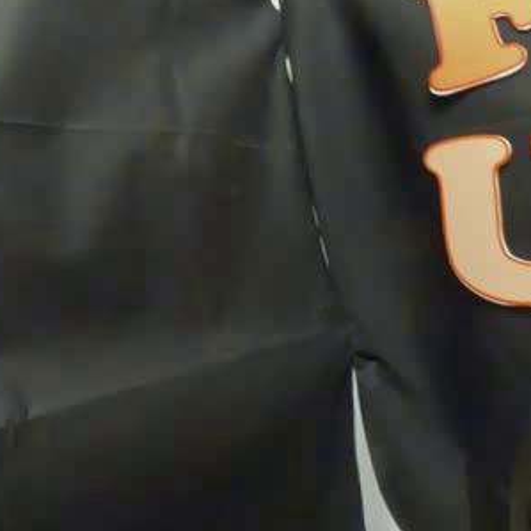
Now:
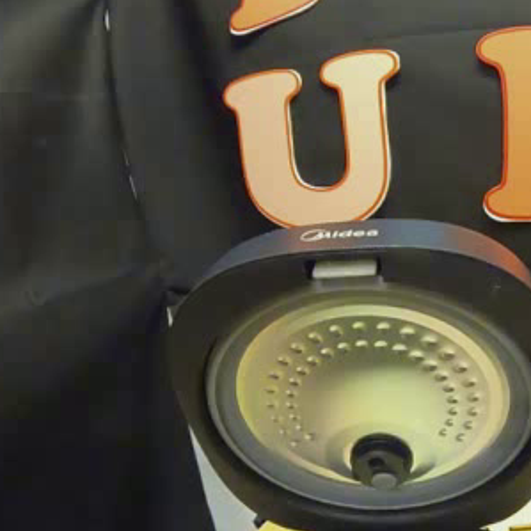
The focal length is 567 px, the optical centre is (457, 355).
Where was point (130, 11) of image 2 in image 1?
[311, 59]
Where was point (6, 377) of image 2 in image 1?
[192, 428]
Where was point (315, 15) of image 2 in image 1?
[521, 79]
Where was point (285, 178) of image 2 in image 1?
[491, 250]
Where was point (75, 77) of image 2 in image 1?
[264, 127]
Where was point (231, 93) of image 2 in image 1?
[433, 156]
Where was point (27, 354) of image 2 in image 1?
[216, 407]
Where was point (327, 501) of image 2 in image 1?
out of view
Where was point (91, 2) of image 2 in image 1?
[272, 46]
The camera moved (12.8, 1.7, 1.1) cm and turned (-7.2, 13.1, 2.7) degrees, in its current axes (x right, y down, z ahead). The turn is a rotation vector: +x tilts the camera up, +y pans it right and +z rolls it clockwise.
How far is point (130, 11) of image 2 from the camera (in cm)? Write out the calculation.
Same point in image 1: (311, 59)
Lens distortion: too large to triangulate
Depth ≈ 82.2 cm
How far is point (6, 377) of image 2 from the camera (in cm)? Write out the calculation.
Same point in image 1: (192, 428)
Lens distortion: too large to triangulate
Depth ≈ 65.6 cm
